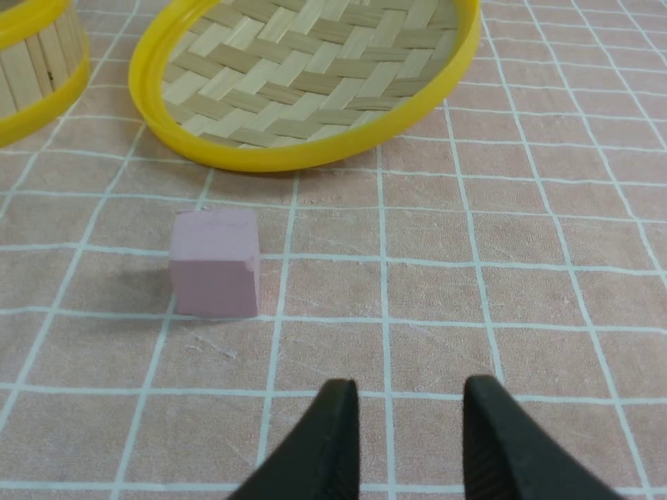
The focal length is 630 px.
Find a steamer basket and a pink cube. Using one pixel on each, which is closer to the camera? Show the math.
Steamer basket: pixel (279, 84), depth ≈ 40.3 cm
Pink cube: pixel (215, 245), depth ≈ 26.0 cm
Comparison: 26.0 < 40.3
Answer: pink cube
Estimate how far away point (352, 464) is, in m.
0.10
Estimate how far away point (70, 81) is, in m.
0.39
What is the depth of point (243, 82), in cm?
40.7
